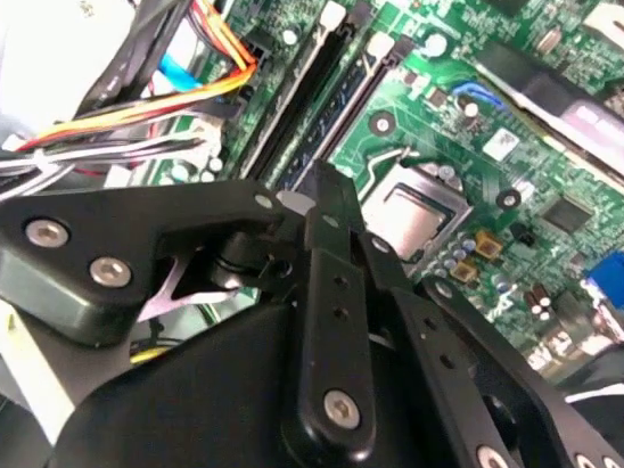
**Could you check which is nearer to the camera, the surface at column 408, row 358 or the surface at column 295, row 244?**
the surface at column 408, row 358

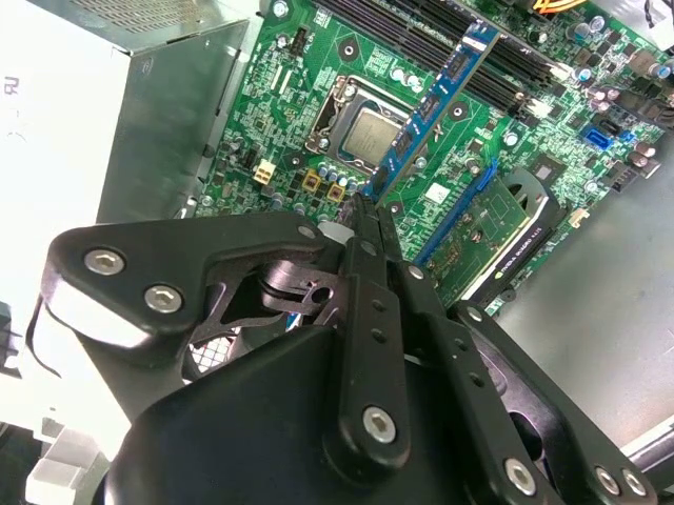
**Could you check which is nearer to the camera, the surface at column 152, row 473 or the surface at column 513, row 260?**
the surface at column 152, row 473

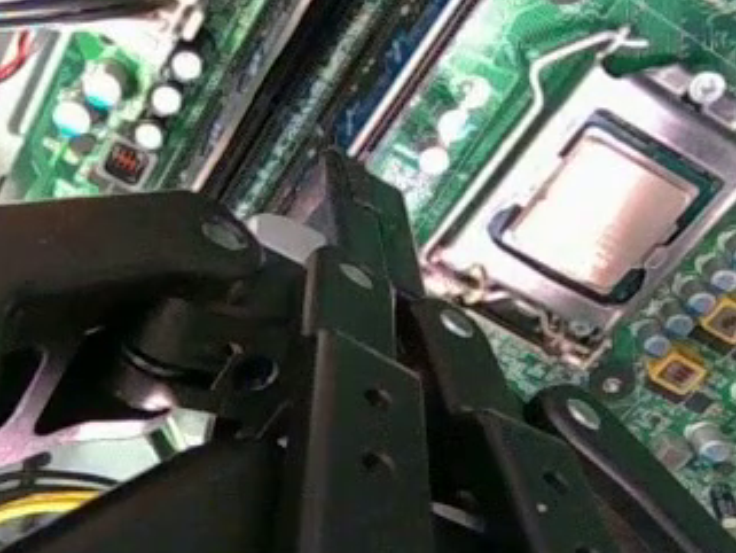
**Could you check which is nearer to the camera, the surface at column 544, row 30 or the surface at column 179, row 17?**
the surface at column 179, row 17

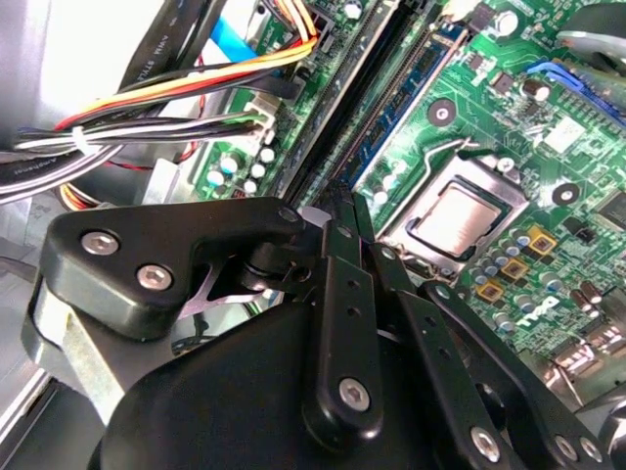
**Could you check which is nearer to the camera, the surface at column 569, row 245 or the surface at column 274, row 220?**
the surface at column 274, row 220

